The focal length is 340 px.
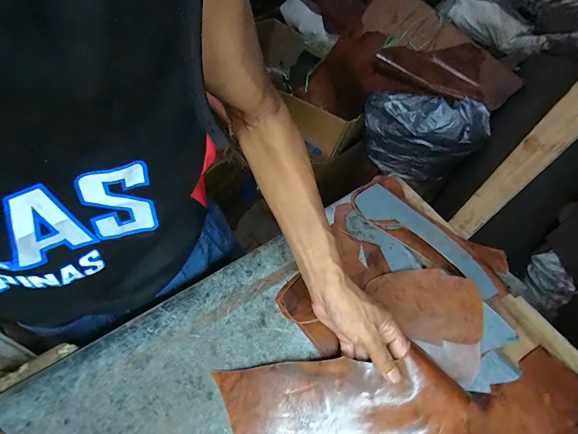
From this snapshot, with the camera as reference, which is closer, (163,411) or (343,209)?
(163,411)

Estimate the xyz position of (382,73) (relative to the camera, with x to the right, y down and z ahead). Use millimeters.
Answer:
(344, -524, 1239)

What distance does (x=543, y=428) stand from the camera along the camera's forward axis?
1.300ft

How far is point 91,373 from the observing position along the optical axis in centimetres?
41.2

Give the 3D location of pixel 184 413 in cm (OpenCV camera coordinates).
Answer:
(-12.3, 23.2, 40.0)

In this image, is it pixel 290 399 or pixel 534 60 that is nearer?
pixel 290 399

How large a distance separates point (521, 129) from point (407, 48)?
1.614 ft

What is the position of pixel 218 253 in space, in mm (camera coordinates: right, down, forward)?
(-122, 63, 582)

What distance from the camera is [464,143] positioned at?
42.18 inches

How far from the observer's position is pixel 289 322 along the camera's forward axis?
1.494 feet

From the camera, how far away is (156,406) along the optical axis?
401 millimetres

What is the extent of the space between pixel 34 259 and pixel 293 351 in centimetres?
30.3

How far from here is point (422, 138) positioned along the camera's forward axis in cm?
111.4

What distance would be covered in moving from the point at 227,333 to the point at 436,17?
137.0cm

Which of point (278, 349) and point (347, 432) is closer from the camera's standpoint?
point (347, 432)

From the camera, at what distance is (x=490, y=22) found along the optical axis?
3.736 ft

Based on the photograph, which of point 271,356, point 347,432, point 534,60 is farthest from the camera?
point 534,60

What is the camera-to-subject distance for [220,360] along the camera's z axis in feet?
1.41

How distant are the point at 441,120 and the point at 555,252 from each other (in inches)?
24.05

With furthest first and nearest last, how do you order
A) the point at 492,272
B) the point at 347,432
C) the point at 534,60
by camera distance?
the point at 534,60
the point at 492,272
the point at 347,432

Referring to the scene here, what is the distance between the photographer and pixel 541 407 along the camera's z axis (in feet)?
1.34

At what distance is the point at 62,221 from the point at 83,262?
0.151 feet

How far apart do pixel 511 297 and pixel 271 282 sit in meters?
0.34
